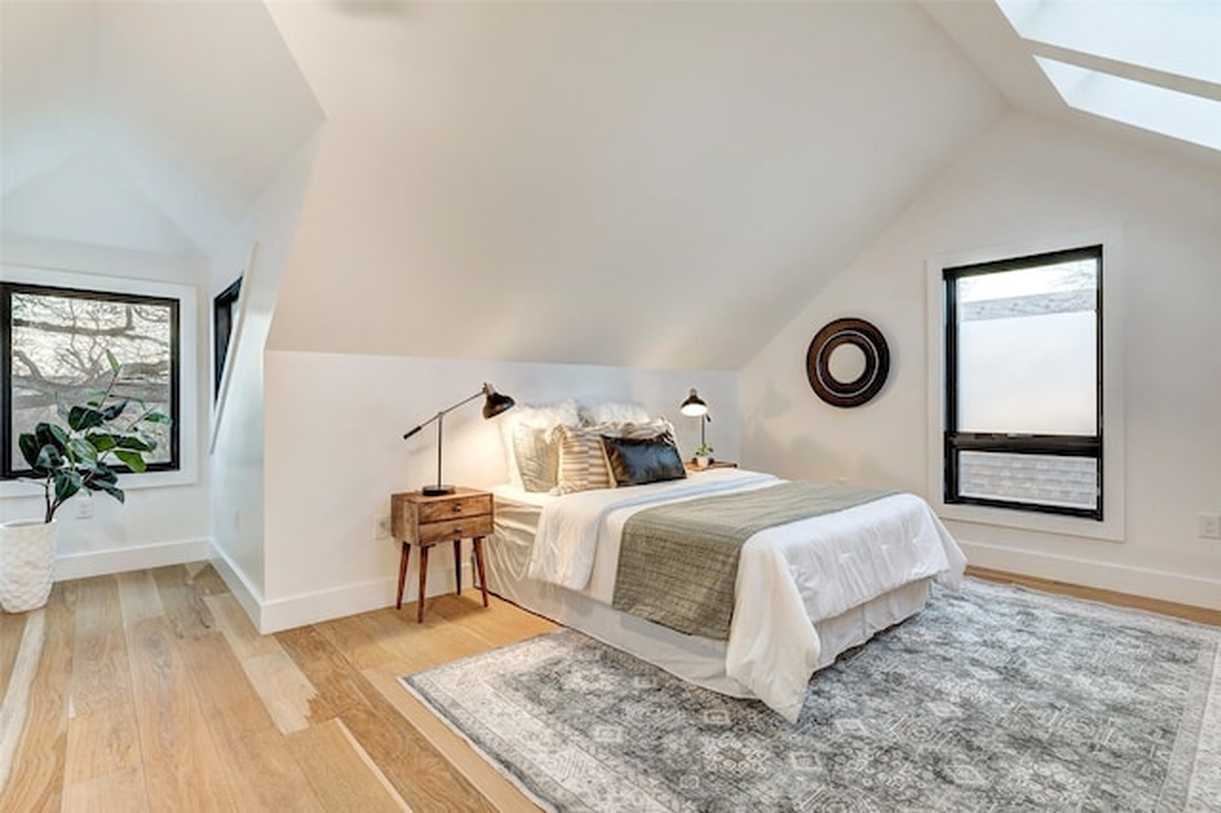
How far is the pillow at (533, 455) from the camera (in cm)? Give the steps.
Edges: (535, 428), (535, 492)
Actual size ~ 38.0 cm
Apparent size = 492 - 428 = 64 px
Focal length ~ 590 px
Distance = focal length * actual size / apparent size = 590 * 38.0 / 64 = 350.3 cm
